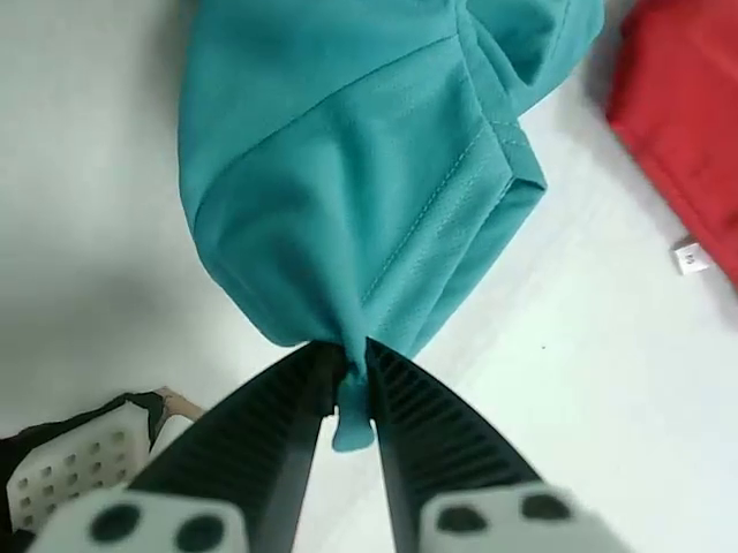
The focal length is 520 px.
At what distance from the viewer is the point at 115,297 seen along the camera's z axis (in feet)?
0.68

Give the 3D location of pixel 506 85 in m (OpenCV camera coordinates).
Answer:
(0.045, -0.068, 0.185)

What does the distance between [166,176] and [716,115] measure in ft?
0.68

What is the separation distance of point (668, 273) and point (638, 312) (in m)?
0.02

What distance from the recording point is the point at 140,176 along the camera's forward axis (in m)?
0.20

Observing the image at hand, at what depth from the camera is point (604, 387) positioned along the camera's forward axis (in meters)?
0.24

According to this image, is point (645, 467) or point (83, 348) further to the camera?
point (645, 467)

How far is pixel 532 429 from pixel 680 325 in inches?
3.27

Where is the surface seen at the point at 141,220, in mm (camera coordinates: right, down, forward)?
(-92, -22, 202)

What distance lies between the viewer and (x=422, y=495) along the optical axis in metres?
0.08

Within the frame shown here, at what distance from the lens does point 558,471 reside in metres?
0.25

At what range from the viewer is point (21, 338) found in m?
0.21

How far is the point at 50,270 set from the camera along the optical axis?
7.95 inches

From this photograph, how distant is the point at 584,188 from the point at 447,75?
80 mm

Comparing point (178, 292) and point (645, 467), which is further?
point (645, 467)

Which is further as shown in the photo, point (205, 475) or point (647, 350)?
point (647, 350)

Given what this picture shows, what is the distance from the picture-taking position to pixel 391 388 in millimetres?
113
